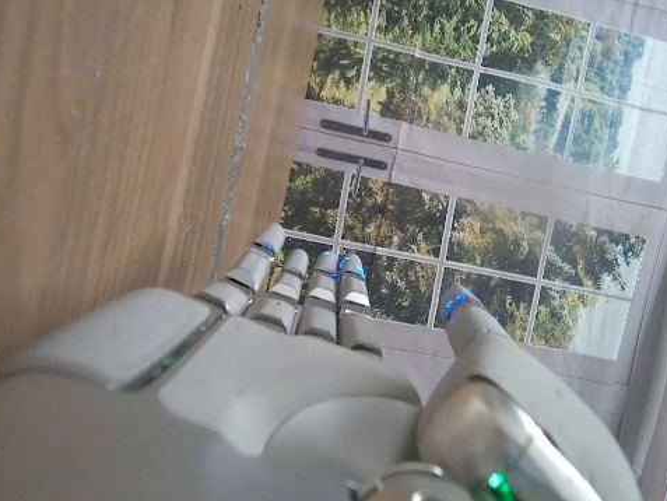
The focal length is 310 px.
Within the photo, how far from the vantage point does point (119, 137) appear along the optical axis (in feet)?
0.52

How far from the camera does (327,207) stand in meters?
0.56

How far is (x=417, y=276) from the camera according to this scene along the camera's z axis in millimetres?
558

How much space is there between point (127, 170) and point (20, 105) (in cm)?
5.4

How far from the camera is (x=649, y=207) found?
0.54 meters

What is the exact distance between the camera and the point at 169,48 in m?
0.18

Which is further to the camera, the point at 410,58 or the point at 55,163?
the point at 410,58

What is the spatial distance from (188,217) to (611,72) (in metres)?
0.74

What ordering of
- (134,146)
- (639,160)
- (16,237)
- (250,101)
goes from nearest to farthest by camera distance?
(16,237) < (134,146) < (250,101) < (639,160)

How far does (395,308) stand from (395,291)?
0.094ft

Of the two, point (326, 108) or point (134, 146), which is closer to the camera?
point (134, 146)

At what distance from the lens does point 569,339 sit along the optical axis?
558mm

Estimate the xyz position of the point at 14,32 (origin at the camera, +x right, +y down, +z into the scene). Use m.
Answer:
(-0.095, -0.060, 0.109)

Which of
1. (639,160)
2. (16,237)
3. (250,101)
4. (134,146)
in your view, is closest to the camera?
(16,237)

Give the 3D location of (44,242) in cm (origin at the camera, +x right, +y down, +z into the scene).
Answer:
(-10.8, -0.2, 13.2)

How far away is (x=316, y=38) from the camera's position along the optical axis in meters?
0.55

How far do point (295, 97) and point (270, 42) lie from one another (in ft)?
0.52

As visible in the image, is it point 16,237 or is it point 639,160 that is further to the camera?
point 639,160

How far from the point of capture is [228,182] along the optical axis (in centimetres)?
29.5

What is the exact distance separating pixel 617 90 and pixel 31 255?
2.625 feet

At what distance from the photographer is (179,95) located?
0.646 ft

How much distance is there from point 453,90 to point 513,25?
15.0cm

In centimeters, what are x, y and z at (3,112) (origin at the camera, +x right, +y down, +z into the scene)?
(-10.0, -3.9, 11.0)
